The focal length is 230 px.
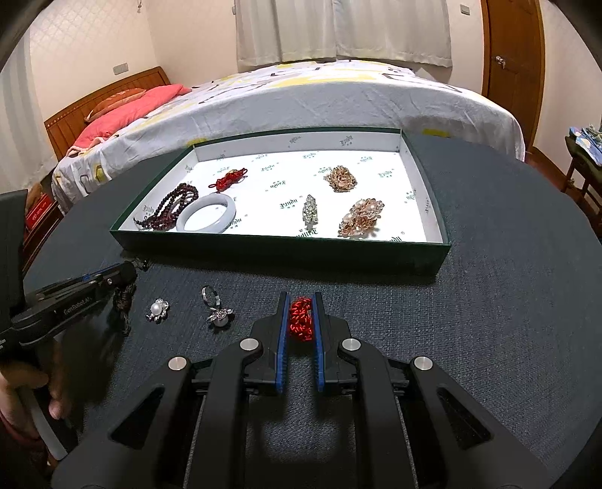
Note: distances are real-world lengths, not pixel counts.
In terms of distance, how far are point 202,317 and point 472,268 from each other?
0.716 feet

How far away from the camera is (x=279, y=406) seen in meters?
0.109

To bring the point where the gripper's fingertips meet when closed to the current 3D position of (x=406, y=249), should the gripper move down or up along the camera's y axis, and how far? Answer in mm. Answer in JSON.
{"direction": "up", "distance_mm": 32}

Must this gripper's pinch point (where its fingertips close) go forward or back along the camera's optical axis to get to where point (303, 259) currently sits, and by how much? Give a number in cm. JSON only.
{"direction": "forward", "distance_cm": 3.3}

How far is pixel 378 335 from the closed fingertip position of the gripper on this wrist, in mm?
52

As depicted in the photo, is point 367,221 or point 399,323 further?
point 367,221

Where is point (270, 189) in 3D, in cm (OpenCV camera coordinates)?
(-3.5, -6.1, 25.7)

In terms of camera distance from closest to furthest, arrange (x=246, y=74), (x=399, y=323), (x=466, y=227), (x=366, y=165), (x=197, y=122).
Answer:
(x=399, y=323)
(x=466, y=227)
(x=366, y=165)
(x=197, y=122)
(x=246, y=74)

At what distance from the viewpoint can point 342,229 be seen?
192 millimetres

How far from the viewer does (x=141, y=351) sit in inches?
5.41

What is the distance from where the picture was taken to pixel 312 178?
0.854 ft

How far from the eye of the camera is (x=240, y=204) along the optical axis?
0.245 m

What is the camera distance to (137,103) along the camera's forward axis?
0.963 meters

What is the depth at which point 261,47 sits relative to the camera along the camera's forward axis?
131.1 centimetres

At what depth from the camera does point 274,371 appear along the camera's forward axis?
6.9cm

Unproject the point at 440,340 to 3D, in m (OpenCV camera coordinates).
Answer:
(0.090, 0.063, 0.120)

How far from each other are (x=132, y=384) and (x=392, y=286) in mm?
214

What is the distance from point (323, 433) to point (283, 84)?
0.610 meters

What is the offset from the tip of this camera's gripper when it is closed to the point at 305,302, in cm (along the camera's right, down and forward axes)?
(0.1, -0.1, 0.4)

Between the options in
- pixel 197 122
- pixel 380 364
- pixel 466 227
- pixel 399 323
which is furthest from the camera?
pixel 197 122

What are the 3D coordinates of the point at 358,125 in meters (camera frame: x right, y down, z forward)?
(0.120, -0.247, 0.434)

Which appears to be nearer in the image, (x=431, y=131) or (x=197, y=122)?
(x=431, y=131)

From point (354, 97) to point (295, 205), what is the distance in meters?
0.338

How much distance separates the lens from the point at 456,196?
0.220 m

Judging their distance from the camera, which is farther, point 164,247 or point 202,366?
point 164,247

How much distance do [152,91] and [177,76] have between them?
2.438ft

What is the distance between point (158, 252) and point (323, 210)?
0.171 m
